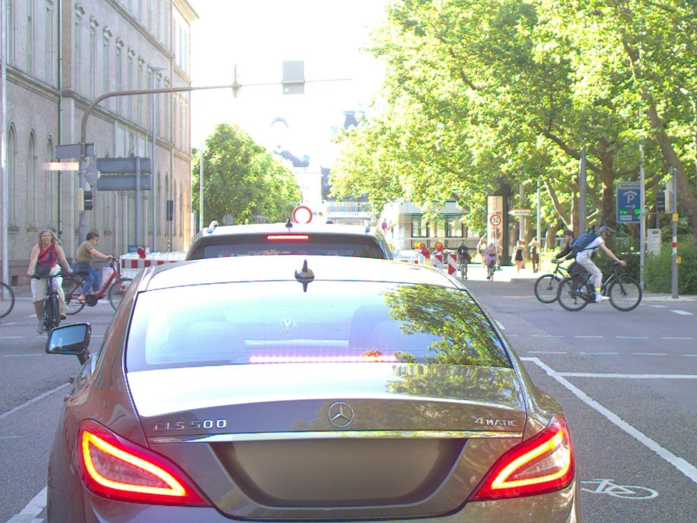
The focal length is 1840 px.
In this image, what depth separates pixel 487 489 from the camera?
225 inches

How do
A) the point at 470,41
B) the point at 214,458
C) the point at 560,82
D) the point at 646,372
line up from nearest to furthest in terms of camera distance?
the point at 214,458, the point at 646,372, the point at 560,82, the point at 470,41

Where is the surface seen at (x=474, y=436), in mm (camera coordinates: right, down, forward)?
(391, 540, 5728)

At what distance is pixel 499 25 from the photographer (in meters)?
77.9

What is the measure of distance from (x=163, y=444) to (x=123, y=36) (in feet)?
200

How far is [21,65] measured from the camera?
147 feet

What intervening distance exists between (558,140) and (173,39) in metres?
18.9

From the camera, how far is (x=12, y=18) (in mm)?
47062

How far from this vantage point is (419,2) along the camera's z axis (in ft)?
231

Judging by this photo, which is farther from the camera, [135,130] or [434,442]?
[135,130]

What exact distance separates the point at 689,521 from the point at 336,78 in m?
38.3

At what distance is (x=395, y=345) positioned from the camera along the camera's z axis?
6.69 metres

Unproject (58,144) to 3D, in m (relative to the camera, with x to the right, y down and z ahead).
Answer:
(-8.44, -3.38, 53.88)

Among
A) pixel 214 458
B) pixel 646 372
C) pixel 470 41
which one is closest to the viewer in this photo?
pixel 214 458

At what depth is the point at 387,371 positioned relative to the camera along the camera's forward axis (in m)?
6.15

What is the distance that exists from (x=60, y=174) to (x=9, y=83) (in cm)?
757

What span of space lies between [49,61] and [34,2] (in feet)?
10.2

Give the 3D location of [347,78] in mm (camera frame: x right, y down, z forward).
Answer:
(-13, -4711, 47803)

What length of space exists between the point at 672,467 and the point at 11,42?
3693cm

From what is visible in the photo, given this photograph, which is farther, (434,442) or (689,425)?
(689,425)

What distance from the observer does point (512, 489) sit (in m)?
5.83

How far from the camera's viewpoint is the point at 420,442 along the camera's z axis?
18.8ft
